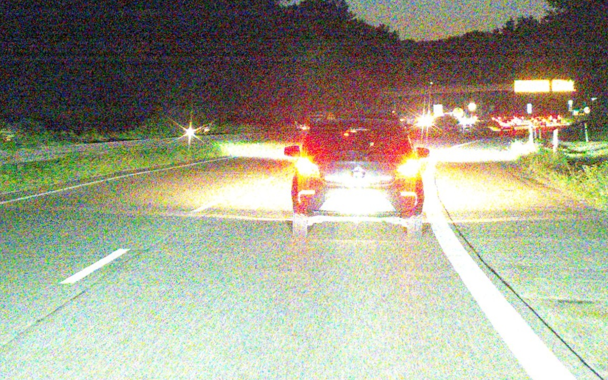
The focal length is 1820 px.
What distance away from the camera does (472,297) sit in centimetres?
1556

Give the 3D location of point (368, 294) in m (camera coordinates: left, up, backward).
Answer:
(-0.55, -0.89, -15.60)

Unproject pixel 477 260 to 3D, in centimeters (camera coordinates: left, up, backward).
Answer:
(-186, -75, -1955)

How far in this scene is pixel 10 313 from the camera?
45.4 ft

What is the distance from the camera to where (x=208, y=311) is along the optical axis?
14137 mm

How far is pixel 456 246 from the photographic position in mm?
21645

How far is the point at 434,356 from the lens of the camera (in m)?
11.6

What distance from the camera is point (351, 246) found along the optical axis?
21.1 m

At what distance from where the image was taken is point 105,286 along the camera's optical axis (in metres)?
15.9

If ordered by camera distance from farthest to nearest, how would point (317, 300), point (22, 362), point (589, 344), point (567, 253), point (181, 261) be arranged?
point (567, 253)
point (181, 261)
point (317, 300)
point (589, 344)
point (22, 362)

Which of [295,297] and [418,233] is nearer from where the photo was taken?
[295,297]

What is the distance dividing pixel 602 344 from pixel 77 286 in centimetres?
537

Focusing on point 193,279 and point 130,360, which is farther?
point 193,279

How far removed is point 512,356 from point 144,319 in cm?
312

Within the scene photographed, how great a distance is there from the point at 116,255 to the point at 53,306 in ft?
16.8

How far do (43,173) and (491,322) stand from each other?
24685mm

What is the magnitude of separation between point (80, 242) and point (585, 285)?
6742mm

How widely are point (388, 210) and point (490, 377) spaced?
33.4 ft

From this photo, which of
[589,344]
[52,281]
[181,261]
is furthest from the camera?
[181,261]

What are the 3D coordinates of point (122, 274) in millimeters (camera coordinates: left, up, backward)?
(1705, -787, -17237)

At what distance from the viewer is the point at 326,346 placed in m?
12.1

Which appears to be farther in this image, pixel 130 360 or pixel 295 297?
pixel 295 297

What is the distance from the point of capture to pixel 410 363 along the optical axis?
37.0 feet
